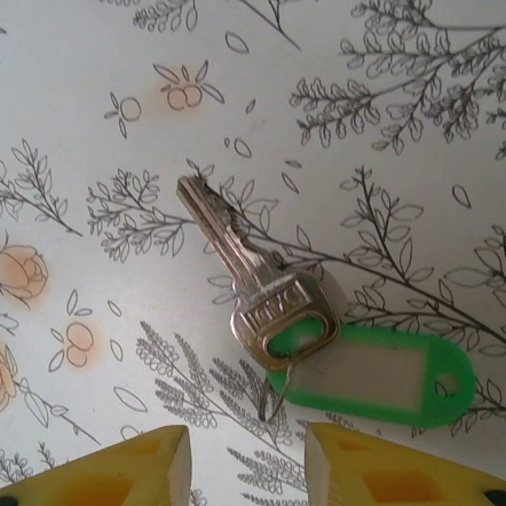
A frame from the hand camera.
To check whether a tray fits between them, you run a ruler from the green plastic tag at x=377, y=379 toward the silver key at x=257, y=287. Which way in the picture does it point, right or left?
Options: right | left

left

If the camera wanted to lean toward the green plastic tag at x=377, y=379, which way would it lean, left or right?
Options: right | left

right

